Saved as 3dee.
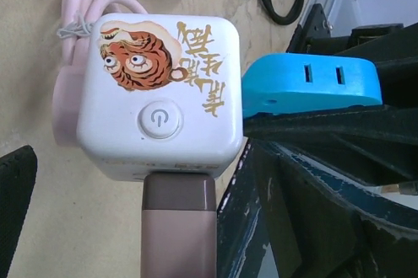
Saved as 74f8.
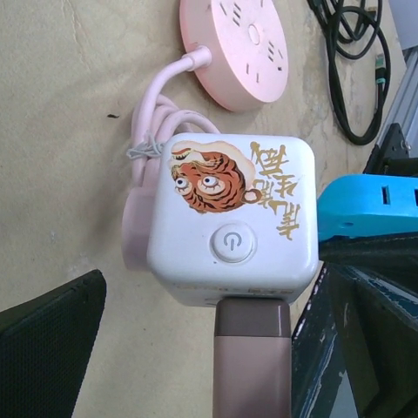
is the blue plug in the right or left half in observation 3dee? right
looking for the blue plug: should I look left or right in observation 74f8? right
